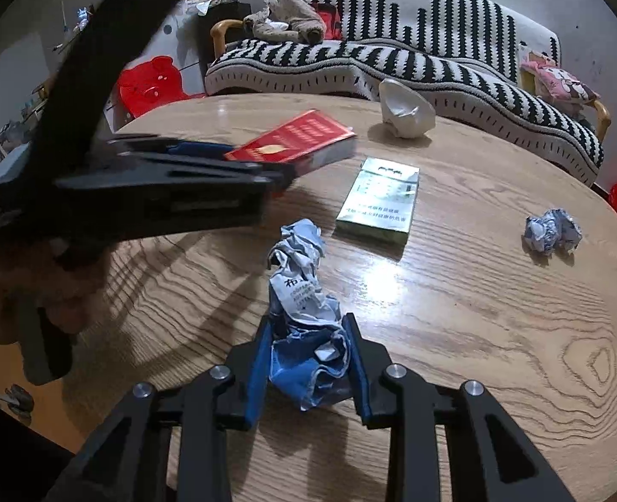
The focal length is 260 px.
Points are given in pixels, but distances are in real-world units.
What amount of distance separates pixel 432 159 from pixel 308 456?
0.313 metres

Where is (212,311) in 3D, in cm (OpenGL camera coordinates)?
(-6.4, -4.0, -16.3)

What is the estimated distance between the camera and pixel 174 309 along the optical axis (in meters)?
0.163

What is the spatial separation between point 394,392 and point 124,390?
167mm

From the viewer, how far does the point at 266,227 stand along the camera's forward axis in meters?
0.209

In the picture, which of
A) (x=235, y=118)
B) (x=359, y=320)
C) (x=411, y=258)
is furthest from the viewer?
(x=235, y=118)

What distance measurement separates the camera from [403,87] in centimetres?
26.1

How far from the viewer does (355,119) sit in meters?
0.346

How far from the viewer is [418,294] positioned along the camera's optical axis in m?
0.165

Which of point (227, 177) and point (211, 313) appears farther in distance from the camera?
point (211, 313)

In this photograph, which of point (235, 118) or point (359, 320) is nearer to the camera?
point (359, 320)

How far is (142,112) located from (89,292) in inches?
49.94

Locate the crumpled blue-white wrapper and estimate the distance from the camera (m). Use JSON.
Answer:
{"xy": [303, 321], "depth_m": 0.104}

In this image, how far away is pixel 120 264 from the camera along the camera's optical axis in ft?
0.628

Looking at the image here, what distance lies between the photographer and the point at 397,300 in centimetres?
16.3

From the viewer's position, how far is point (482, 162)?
0.278m

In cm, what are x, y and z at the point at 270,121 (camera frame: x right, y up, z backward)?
(-5.6, 19.3, -35.1)
